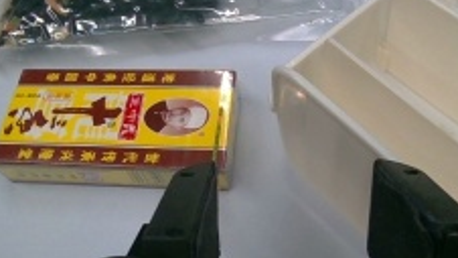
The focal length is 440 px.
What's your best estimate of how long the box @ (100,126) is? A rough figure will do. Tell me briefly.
Along its longest axis, the box @ (100,126) measures 12 cm.
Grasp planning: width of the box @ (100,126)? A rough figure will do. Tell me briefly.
The box @ (100,126) is approximately 6 cm in width.
